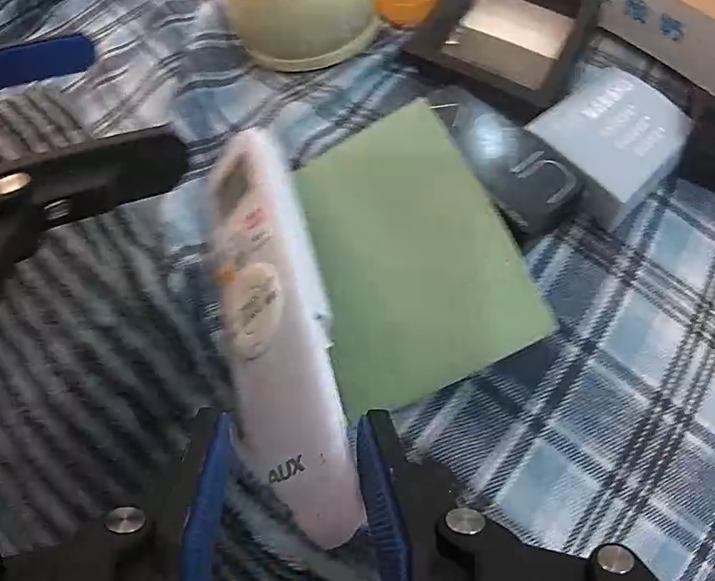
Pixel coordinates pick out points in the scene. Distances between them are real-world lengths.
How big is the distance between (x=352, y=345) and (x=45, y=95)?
233 millimetres

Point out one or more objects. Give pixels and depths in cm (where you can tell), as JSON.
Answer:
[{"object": "green card", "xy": [414, 268], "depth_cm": 15.9}, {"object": "white AUX remote control", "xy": [280, 335]}]

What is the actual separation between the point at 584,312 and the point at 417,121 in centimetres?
8.7

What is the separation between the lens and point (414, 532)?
7.5 cm

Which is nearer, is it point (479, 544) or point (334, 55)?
point (479, 544)

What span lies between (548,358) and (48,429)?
0.15 metres

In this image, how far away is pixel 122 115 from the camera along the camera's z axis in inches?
9.48

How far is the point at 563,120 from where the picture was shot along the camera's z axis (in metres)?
0.18

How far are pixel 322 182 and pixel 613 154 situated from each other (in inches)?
4.21

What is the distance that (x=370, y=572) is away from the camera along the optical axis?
11.7 centimetres

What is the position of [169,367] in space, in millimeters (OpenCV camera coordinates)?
(-54, 22, 141)

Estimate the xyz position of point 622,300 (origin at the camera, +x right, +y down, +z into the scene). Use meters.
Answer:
(0.092, 0.004, 0.161)

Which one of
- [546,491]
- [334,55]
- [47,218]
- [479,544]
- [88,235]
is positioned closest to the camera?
[479,544]

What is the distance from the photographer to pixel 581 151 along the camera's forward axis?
0.17 m

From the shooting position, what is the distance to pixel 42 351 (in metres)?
0.14

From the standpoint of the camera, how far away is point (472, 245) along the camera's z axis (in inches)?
6.11

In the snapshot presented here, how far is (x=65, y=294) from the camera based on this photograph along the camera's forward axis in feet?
0.49

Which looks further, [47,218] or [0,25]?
[0,25]
